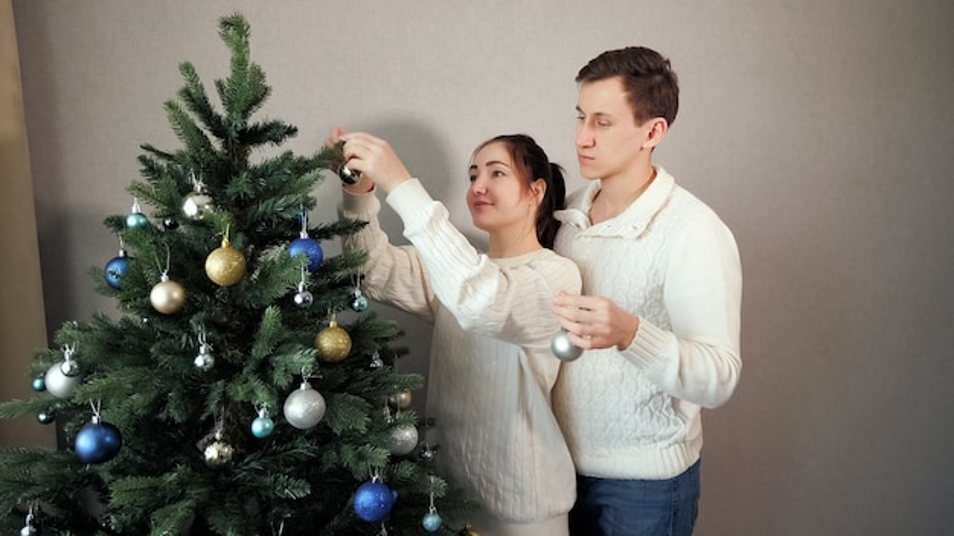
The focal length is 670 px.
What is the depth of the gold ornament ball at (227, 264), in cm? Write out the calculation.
Edge pixels: (239, 250), (212, 282)
True size ≈ 5.6 cm
Size in the image = √((239 − 212)² + (282 − 250)²) = 42 px
Depth = focal length × true size / size in the image = 670 × 5.6 / 42 = 89.3 cm
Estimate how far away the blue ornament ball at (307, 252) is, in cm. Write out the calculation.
Edge pixels: (288, 254), (323, 254)
True size ≈ 5.2 cm
Size in the image = 323 − 288 = 35 px
Depth = focal length × true size / size in the image = 670 × 5.2 / 35 = 99.5 cm
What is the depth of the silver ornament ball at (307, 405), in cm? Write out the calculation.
Edge pixels: (289, 424), (320, 393)
True size ≈ 5.9 cm
Size in the image = √((320 − 289)² + (424 − 393)²) = 44 px
Depth = focal length × true size / size in the image = 670 × 5.9 / 44 = 89.8 cm
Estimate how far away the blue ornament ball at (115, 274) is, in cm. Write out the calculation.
Edge pixels: (124, 254), (110, 287)
True size ≈ 5.3 cm
Size in the image = √((124 − 110)² + (287 − 254)²) = 36 px
Depth = focal length × true size / size in the image = 670 × 5.3 / 36 = 98.6 cm
